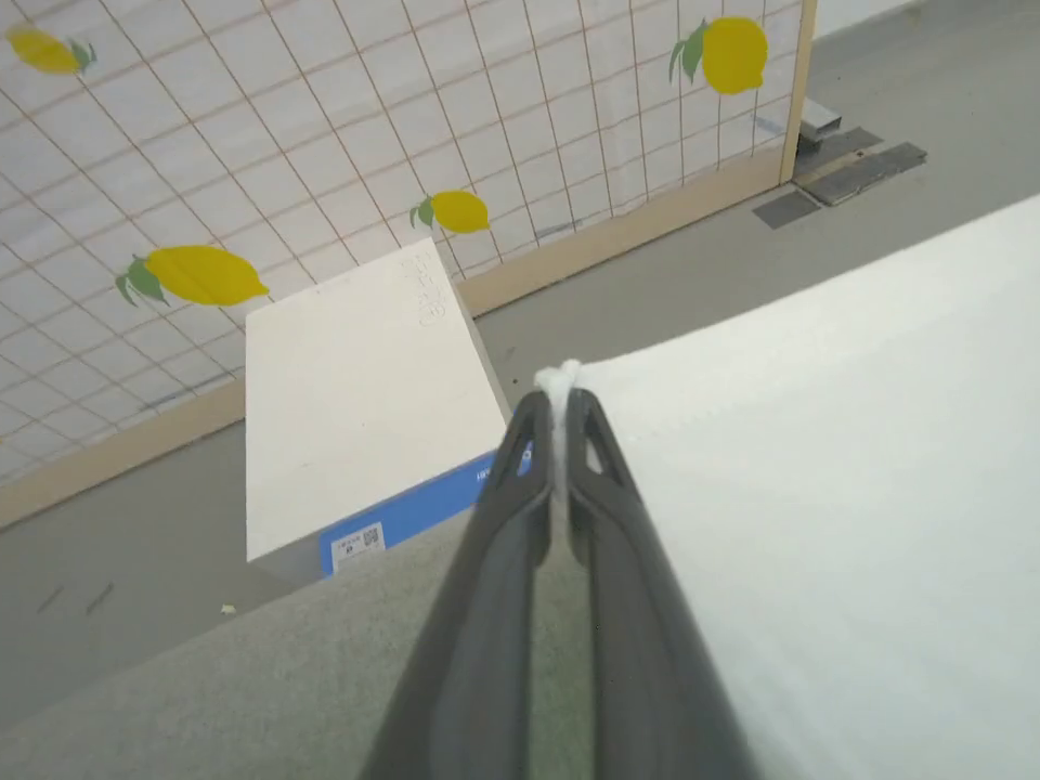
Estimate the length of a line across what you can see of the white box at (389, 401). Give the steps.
True size ≈ 22.9 cm
Edge pixels: (246, 462), (487, 360)
Size in pixels = √((487 - 246)² + (462 - 360)²) = 262 px
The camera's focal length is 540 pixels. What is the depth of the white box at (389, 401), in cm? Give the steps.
Depth = focal length × true size / size in pixels = 540 × 22.9 / 262 = 47.2 cm
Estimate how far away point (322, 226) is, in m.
0.539
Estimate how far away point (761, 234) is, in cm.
68.3
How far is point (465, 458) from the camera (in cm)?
41.7
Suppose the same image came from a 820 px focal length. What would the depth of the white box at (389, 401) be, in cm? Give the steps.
Depth = focal length × true size / size in pixels = 820 × 22.9 / 262 = 71.7 cm
